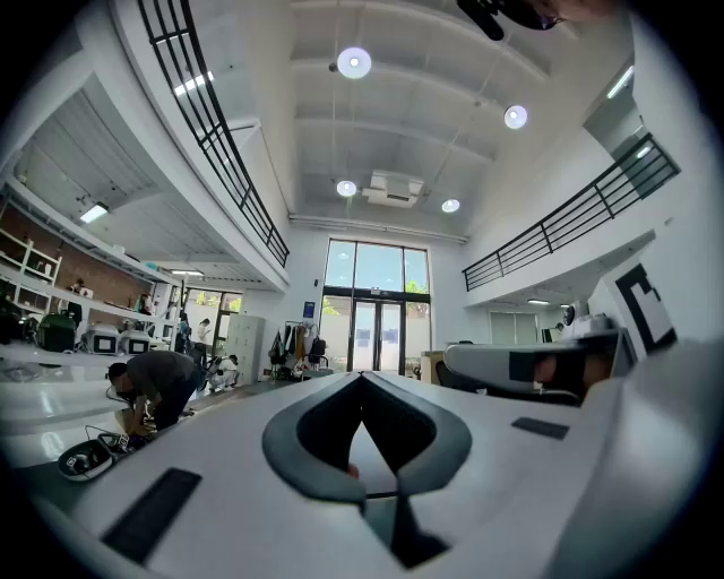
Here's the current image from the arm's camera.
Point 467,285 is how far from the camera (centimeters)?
Approx. 550 centimeters.
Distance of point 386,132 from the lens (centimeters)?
Approx. 350 centimeters.
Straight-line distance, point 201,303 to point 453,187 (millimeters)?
Approx. 9220 millimeters.
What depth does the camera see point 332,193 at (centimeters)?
Approx. 548 centimeters.
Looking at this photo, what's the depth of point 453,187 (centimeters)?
Approx. 481 centimeters.
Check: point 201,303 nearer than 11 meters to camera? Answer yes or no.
Yes.
